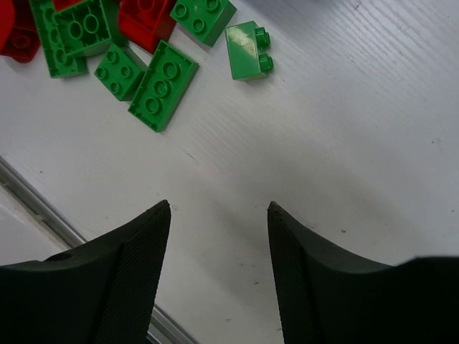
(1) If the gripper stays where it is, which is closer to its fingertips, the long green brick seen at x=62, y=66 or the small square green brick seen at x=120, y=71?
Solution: the small square green brick
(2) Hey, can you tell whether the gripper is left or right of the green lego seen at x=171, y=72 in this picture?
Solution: right
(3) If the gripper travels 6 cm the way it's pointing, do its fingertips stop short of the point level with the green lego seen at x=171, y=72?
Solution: yes
